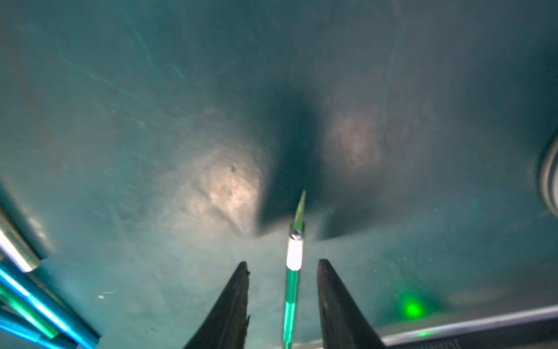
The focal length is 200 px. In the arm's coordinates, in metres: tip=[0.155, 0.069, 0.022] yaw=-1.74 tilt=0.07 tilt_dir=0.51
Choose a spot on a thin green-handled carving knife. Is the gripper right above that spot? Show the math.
Thin green-handled carving knife: pixel (291, 284)
Where the gripper would land: (281, 246)
Offset right in the picture ≈ 0.007 m
Offset up in the picture ≈ -0.026 m
Picture right, in the arm's axes = (cos(yaw), sin(yaw)) = (cos(-1.74), sin(-1.74)) = (-0.168, -0.986)
Picture up, in the arm's axes = (-sin(yaw), cos(yaw)) = (0.986, -0.168)
Move = offset right × picture right + offset up × picture up = 0.007 × (-0.168, -0.986) + (-0.026) × (0.986, -0.168) = (-0.027, -0.003) m
Goal = tip + move = (0.155, 0.069) + (-0.027, -0.003) = (0.128, 0.066) m
Distance to move = √((-0.027)² + (-0.003)²) = 0.027 m
Lined up (within 0.02 m)? 0.027 ≥ 0.02, so no
